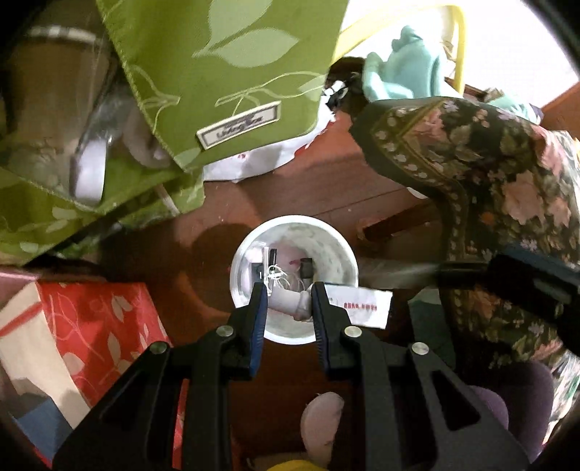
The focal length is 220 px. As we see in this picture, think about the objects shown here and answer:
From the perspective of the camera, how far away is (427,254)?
56.9cm

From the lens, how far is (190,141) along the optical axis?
12.8 cm

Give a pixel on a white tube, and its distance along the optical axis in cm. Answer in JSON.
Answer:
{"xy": [290, 306], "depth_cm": 10.9}

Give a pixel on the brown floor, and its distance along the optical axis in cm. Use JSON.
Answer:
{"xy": [307, 188], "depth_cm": 54.3}

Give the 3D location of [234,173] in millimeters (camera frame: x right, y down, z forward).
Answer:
(-124, -136, 476)

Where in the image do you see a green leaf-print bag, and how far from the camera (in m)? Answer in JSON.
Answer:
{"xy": [224, 72], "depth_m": 0.089}

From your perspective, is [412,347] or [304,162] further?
[304,162]

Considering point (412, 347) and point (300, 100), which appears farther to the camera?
point (300, 100)

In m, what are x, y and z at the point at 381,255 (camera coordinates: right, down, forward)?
(0.238, 0.057, 0.546)

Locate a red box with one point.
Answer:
(98,325)

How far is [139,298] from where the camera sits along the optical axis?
35.6 cm

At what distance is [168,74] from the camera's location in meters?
0.073

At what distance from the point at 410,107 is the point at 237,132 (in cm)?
18.3

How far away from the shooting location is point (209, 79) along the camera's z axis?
0.089m

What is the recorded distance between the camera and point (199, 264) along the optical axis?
470 mm

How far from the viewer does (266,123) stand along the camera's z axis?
14.8cm

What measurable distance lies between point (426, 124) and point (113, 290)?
501 mm

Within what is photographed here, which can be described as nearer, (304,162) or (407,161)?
(407,161)

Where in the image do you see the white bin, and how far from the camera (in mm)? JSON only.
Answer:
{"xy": [348, 254], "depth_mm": 322}

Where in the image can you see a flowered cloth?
(507, 181)

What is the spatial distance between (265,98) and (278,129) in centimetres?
4.1

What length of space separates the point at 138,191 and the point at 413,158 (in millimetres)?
289

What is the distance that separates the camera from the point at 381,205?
57.1cm
